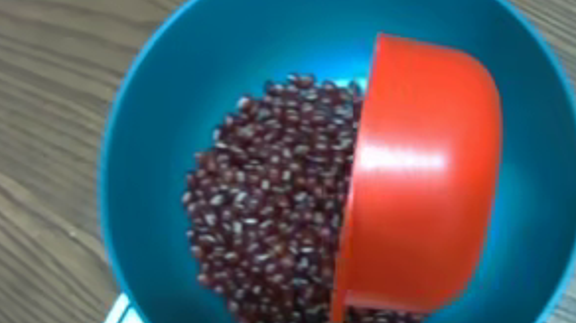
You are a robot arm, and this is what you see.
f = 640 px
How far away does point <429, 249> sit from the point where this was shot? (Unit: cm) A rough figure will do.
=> 13 centimeters
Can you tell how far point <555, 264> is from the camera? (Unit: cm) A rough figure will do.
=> 21 centimeters
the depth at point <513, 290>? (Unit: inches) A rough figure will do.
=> 9 inches
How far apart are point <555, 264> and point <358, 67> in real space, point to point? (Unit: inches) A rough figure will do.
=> 5 inches
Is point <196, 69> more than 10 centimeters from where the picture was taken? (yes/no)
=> Yes
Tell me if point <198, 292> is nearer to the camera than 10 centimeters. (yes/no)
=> No
